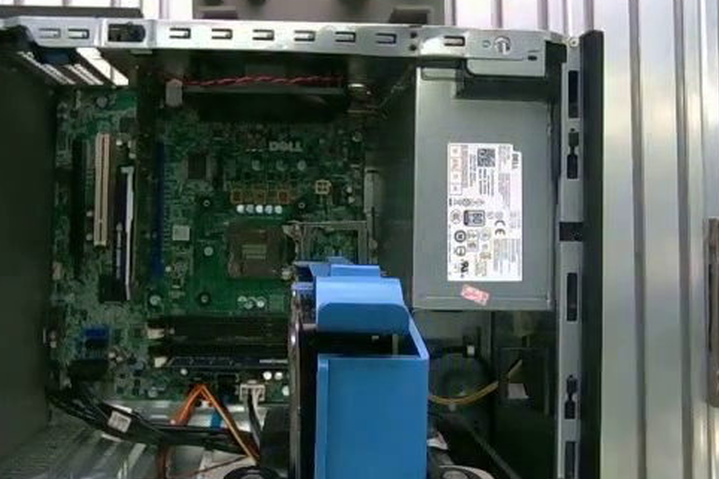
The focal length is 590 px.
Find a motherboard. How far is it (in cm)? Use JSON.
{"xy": [185, 212], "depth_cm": 46.7}
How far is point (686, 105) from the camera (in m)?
0.50
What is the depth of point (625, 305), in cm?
49.8
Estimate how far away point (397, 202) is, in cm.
38.0
